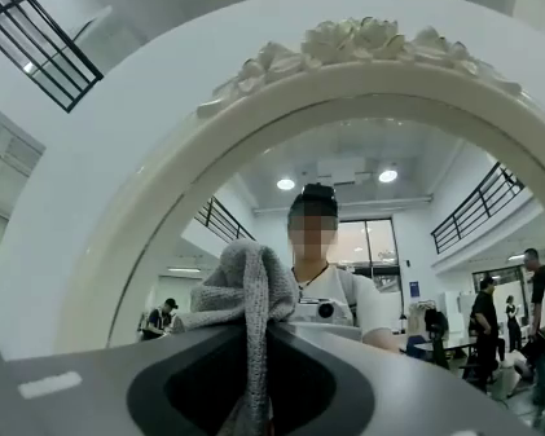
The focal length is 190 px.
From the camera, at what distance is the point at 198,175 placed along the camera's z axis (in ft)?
0.558

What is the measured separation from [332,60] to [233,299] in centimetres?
21.2

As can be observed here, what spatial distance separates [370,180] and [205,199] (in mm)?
6082

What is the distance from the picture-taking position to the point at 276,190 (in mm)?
6087

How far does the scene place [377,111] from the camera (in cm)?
17.6

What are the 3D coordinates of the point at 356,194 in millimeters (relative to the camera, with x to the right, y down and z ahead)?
(2621, -736, 5862)

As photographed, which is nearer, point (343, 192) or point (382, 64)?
point (382, 64)

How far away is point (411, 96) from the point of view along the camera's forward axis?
151 millimetres

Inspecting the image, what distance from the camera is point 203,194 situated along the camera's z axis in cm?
18.7

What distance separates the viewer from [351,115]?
0.601ft

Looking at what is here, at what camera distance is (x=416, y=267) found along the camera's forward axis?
5.200 meters

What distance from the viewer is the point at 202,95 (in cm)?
18.9

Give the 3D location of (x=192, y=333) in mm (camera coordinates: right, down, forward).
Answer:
(-39, 57, 83)

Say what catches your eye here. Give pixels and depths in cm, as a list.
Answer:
- cloth [241, 278]: 11.0 cm

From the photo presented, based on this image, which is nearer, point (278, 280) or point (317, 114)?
point (278, 280)

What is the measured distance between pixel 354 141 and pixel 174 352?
5.347 meters

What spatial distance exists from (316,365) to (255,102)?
0.190 metres

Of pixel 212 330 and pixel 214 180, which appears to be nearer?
pixel 212 330
